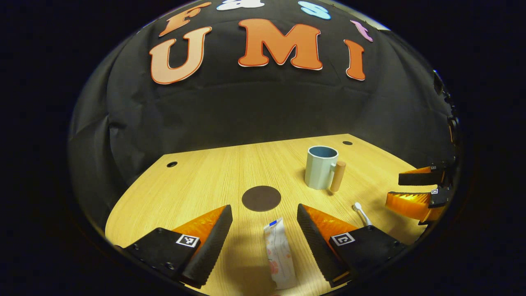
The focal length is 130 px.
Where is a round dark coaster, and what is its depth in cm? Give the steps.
Position in the image: (261, 198)
Endpoints: (241, 198), (281, 198)
Size in the image = 281 - 241 = 40 px
Real size ≈ 9.0 cm
Depth = focal length * real size / size in the image = 130 * 9.0 / 40 = 29.2 cm
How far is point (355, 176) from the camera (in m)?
0.312
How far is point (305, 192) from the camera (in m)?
0.288
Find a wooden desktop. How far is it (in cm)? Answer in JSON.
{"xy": [213, 181], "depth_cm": 35.2}
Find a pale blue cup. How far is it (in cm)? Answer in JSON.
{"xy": [321, 167], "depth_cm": 26.1}
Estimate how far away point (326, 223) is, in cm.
8.9
